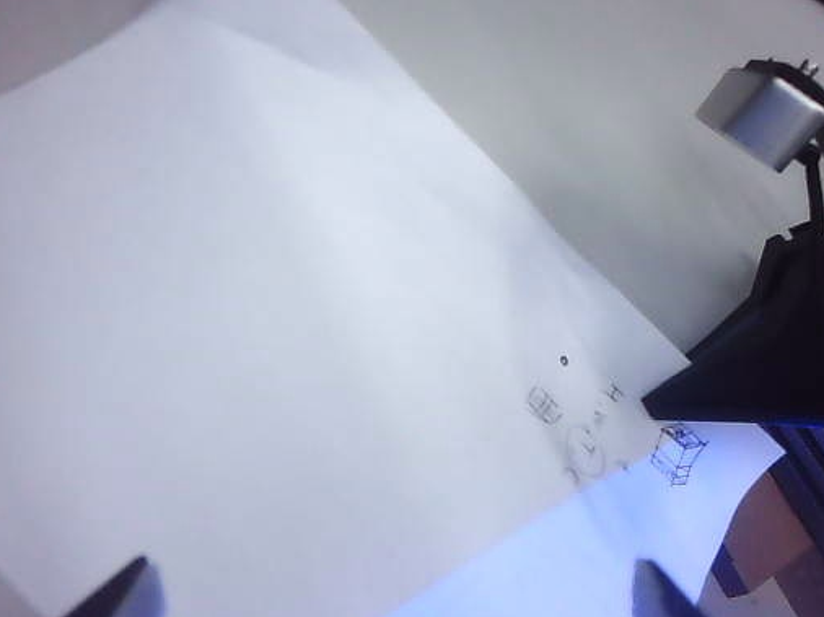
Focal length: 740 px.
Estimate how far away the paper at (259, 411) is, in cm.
26.0
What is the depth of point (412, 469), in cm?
24.2
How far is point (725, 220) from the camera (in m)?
0.366
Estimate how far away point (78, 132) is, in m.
0.255
